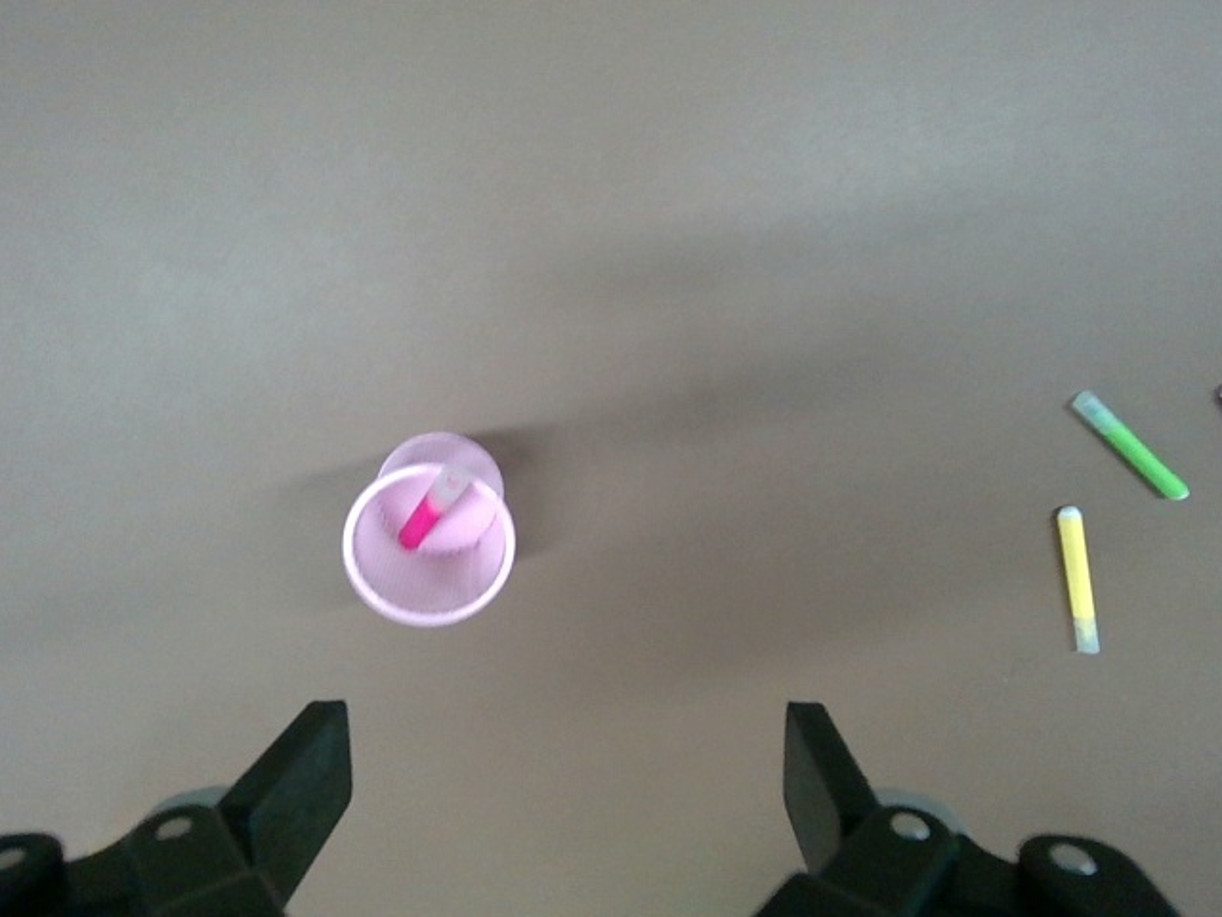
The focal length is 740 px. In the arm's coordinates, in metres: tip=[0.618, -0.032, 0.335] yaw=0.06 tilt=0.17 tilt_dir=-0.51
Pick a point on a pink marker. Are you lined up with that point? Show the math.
Pink marker: pixel (434, 512)
Where the gripper would land: (527, 469)
Offset right in the image ≈ -0.053 m
Offset up in the image ≈ -0.006 m
Image right, in the arm's axes = (cos(yaw), sin(yaw)) = (cos(0.06), sin(0.06)) = (0.998, 0.060)
Image up, in the arm's axes = (-sin(yaw), cos(yaw)) = (-0.060, 0.998)
Move = offset right × image right + offset up × image up = -0.053 × (0.998, 0.060) + (-0.006) × (-0.060, 0.998) = (-0.053, -0.009) m
Target = tip + move = (0.618, -0.032) + (-0.053, -0.009) = (0.565, -0.041) m
Length of the move = √((-0.053)² + (-0.009)²) = 0.054 m
Lined up (within 0.02 m)? 0.054 ≥ 0.02, so no
